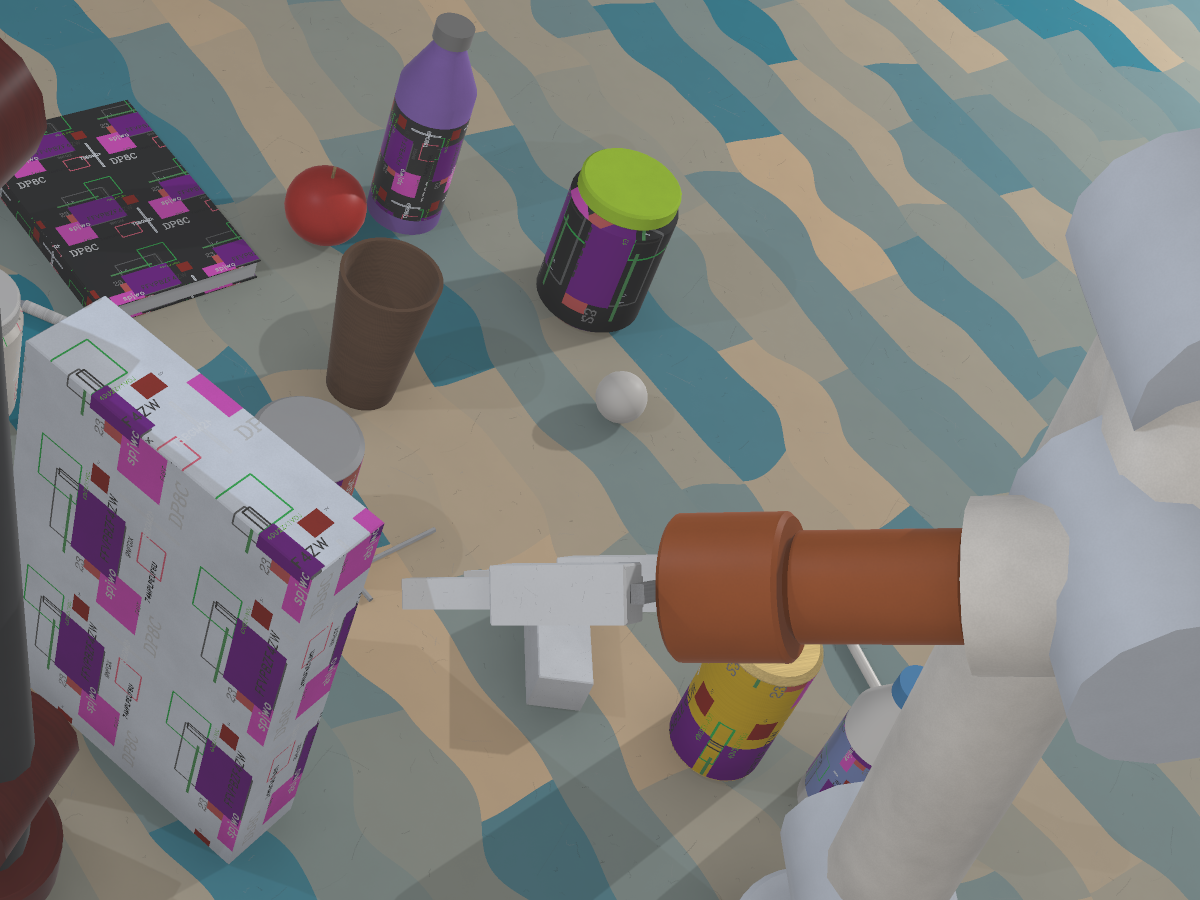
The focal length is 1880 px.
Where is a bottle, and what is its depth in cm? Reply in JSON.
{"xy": [425, 131], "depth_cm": 143.2}
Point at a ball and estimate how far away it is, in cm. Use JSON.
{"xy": [621, 397], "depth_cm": 141.0}
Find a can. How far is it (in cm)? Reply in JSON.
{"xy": [738, 712], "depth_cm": 118.8}
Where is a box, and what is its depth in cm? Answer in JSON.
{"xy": [179, 574], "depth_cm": 97.6}
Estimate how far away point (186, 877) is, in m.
1.094
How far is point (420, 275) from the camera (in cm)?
133.8
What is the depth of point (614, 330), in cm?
149.5
